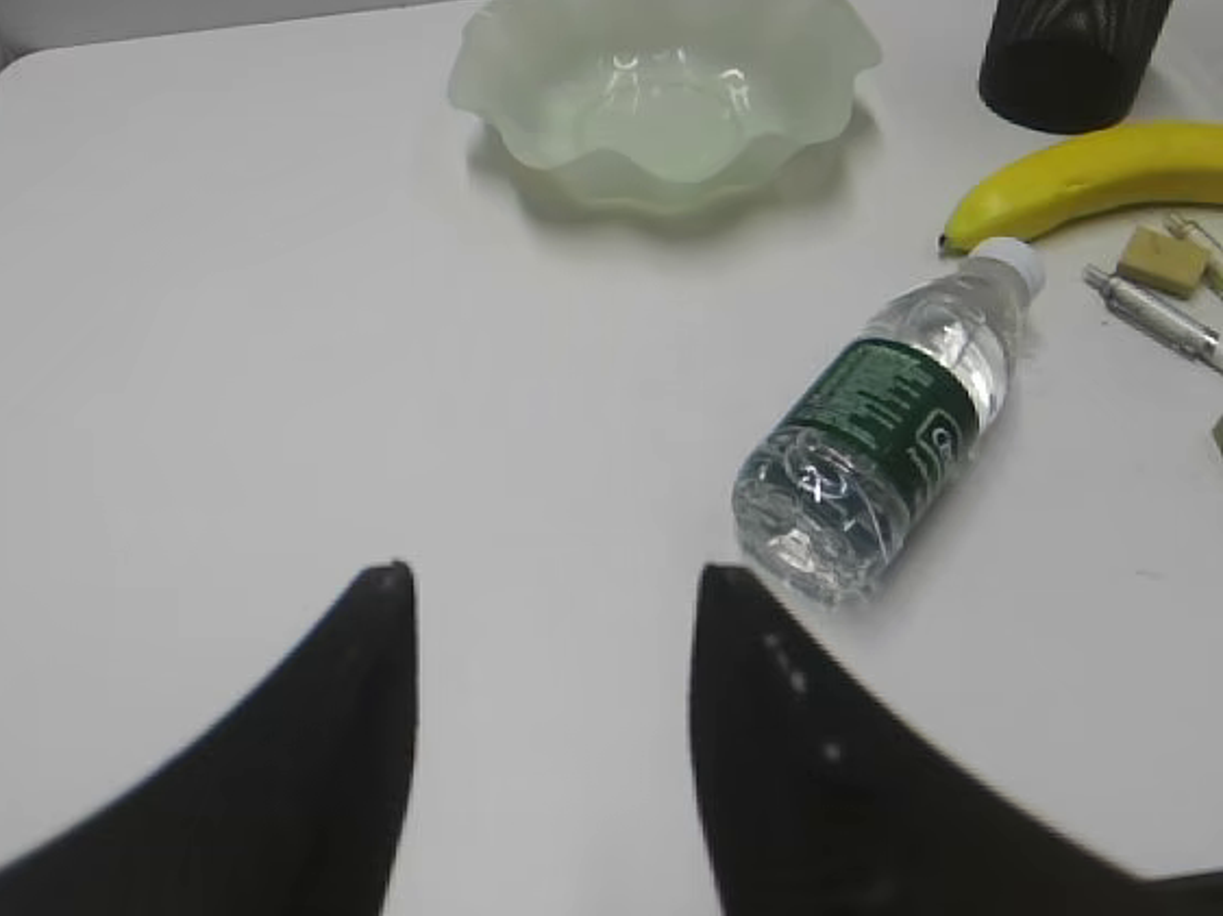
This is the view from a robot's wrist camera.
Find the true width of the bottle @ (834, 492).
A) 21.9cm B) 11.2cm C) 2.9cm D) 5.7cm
D
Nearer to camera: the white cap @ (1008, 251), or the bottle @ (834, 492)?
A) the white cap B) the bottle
B
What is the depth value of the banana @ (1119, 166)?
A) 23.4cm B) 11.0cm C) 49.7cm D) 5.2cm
C
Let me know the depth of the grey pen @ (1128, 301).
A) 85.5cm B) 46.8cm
B
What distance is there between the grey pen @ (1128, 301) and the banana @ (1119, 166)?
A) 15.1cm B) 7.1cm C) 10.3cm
B
